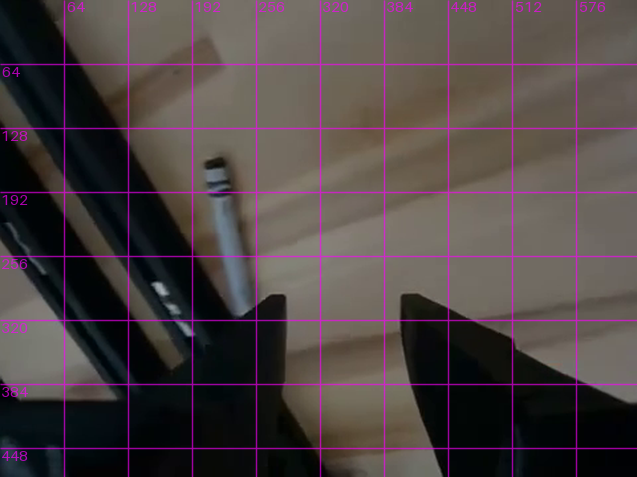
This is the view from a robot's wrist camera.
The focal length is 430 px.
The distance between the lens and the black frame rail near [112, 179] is 0.163 meters.
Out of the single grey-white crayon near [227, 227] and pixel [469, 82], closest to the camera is pixel [469, 82].
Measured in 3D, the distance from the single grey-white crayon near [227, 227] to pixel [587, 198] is 0.125 meters.
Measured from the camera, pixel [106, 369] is 0.204 meters away.
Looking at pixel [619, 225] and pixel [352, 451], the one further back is pixel [352, 451].
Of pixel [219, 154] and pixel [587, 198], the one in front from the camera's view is pixel [587, 198].
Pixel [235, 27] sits 0.142 meters from the camera.
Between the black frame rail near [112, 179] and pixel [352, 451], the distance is 0.166 meters.
